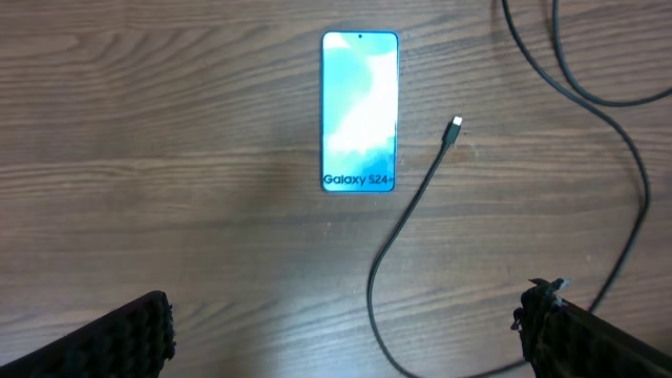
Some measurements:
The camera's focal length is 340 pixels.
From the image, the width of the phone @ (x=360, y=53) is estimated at 0.075 metres.
